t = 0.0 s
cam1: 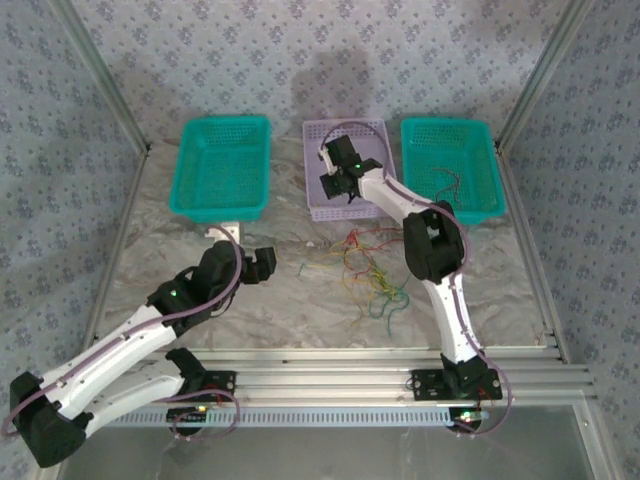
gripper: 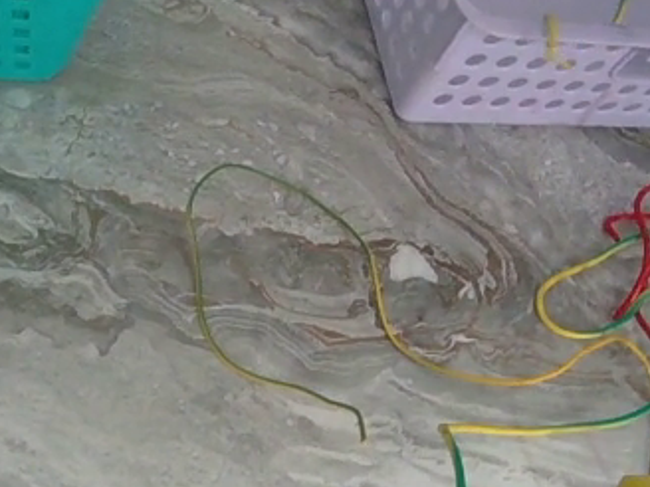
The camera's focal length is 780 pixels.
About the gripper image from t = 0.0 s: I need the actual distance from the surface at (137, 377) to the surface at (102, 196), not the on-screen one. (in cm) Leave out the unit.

7.5

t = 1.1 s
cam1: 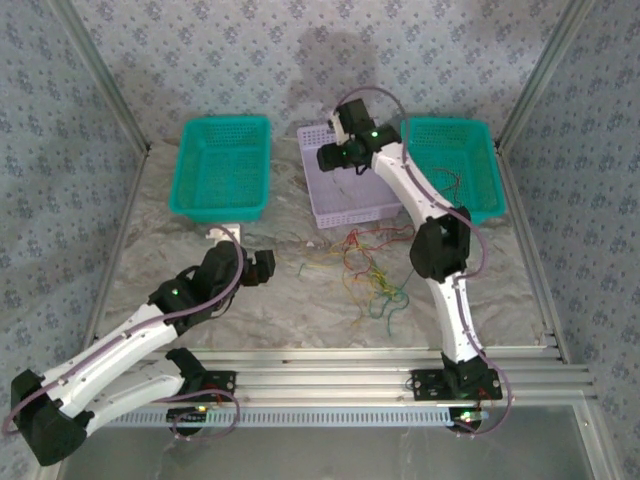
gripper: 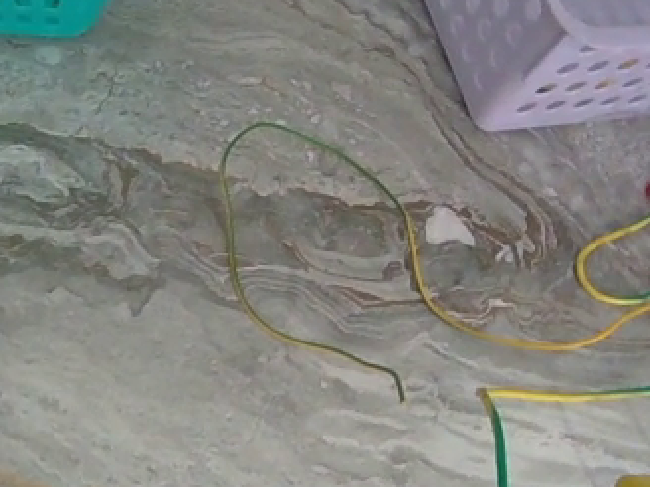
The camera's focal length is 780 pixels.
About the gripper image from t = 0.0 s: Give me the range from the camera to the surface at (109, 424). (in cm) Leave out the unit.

26.8

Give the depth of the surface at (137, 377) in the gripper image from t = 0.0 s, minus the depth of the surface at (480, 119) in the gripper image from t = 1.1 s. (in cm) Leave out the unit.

-7.1

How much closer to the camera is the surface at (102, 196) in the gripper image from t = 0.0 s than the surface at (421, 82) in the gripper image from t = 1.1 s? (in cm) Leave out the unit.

5.5

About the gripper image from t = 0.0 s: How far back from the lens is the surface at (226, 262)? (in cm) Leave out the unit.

31.0

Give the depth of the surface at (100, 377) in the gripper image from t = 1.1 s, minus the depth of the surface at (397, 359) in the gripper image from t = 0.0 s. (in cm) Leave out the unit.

-5.3

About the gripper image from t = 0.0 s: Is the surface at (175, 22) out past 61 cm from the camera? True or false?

false

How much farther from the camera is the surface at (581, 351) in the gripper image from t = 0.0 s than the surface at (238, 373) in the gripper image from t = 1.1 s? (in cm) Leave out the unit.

6.5

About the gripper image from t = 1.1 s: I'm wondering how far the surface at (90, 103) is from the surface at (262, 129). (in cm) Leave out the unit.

7.1

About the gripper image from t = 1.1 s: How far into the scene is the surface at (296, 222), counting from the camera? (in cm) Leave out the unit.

31.0

